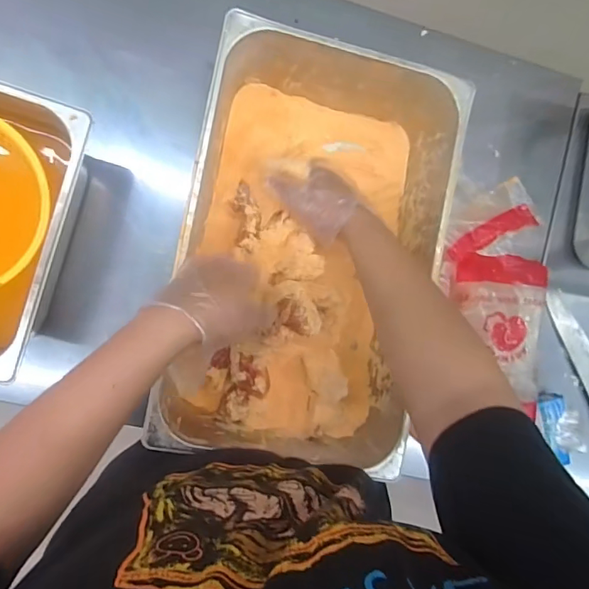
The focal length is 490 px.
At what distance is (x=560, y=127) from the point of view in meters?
0.857

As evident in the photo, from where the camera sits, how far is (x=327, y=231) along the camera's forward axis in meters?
0.607

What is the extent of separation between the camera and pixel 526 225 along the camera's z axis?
76.7cm

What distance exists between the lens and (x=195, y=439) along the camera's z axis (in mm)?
581

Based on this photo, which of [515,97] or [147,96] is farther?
[515,97]

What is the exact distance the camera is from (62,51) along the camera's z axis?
0.690m

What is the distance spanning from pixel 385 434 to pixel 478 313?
241 millimetres

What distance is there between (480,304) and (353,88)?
1.198 ft

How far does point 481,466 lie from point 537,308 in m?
0.442

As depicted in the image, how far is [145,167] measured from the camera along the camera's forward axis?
70.9 cm

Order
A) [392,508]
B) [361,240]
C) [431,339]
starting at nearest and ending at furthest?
[431,339]
[361,240]
[392,508]

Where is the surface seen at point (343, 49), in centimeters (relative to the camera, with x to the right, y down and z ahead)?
(6.3, -31.3, 62.5)

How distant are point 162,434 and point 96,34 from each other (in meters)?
0.563

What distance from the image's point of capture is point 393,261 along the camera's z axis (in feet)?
1.723

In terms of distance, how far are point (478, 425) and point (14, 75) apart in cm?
74.6

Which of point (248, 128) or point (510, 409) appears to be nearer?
point (510, 409)

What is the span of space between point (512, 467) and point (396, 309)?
181 millimetres

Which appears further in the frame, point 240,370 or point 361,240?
point 240,370

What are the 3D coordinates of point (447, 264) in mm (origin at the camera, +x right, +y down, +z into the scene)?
(240, -47, 768)

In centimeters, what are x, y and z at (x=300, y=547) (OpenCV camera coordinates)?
(0.4, 15.6, 30.0)

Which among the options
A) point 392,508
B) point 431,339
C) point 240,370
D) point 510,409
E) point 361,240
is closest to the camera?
point 510,409

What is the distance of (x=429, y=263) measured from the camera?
0.632m

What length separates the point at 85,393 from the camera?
40.5cm
